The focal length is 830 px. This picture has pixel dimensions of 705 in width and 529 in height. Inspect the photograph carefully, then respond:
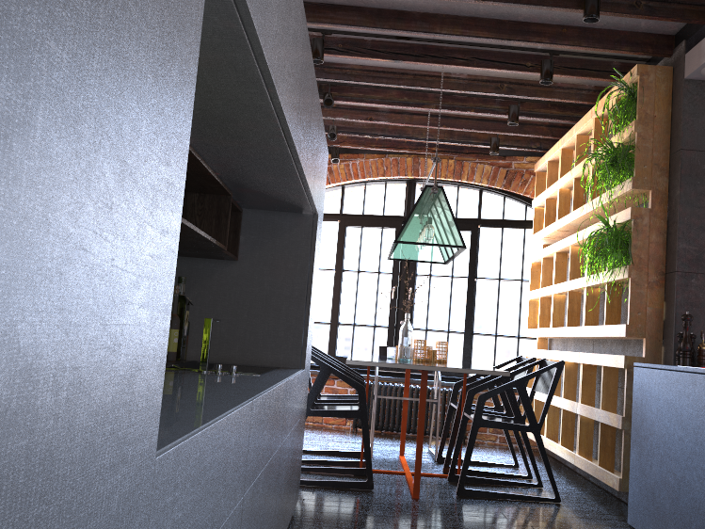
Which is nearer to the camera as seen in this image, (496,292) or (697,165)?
(697,165)

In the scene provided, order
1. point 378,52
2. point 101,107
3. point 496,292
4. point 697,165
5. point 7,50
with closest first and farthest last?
1. point 7,50
2. point 101,107
3. point 697,165
4. point 378,52
5. point 496,292

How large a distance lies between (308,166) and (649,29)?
8.61 ft

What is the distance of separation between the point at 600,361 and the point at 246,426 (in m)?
3.52

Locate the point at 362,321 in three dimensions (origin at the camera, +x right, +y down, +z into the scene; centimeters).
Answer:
(57, 305, 4496)

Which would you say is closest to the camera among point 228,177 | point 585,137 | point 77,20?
point 77,20

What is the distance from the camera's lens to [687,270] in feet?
14.4

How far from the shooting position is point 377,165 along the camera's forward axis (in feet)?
26.4

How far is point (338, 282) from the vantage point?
8.18m

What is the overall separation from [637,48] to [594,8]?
0.76 meters

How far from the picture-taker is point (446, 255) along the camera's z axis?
6148 millimetres

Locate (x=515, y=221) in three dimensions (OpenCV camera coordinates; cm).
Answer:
(152, -40, 772)

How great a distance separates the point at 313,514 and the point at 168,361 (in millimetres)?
1125

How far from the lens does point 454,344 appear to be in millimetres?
44685

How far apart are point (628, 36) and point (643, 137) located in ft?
1.98

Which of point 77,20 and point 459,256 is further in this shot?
point 459,256

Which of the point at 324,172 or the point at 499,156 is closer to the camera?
the point at 324,172

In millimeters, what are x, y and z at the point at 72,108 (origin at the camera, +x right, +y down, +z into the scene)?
(-219, -122, 662)

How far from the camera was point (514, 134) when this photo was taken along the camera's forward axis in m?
6.75

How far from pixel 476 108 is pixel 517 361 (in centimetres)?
192

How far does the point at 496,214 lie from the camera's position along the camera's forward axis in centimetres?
4514

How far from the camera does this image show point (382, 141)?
7.74 m

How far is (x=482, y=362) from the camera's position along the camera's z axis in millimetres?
44467
